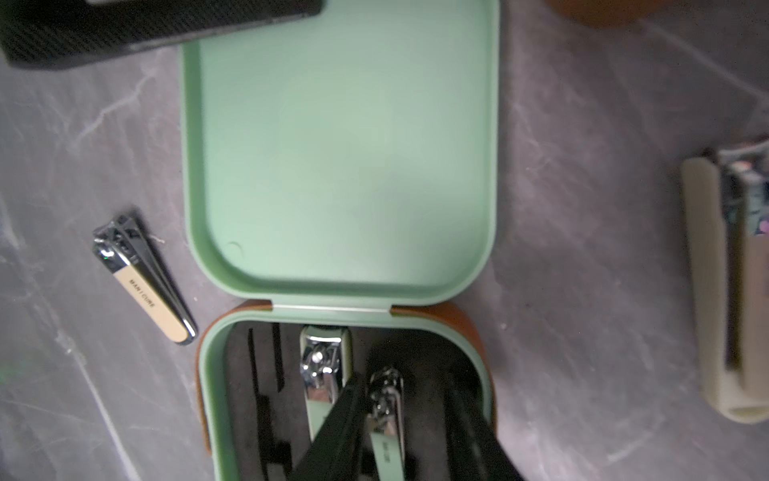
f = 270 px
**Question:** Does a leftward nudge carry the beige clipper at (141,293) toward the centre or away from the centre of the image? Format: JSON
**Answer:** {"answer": "away from the centre"}

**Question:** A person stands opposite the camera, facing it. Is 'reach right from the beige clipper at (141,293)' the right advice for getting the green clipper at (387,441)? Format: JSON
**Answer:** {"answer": "no"}

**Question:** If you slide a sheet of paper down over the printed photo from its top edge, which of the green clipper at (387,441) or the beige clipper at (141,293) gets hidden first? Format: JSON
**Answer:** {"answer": "the beige clipper"}

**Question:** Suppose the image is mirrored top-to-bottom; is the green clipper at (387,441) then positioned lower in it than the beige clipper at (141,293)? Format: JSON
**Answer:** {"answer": "no"}

